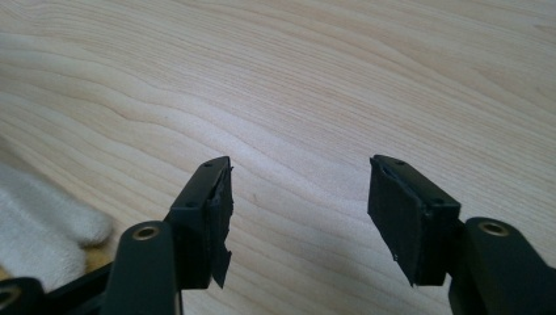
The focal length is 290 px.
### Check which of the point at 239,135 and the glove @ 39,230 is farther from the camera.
The point at 239,135.

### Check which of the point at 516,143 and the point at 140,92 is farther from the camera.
The point at 140,92.

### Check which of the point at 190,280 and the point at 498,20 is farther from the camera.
The point at 498,20.

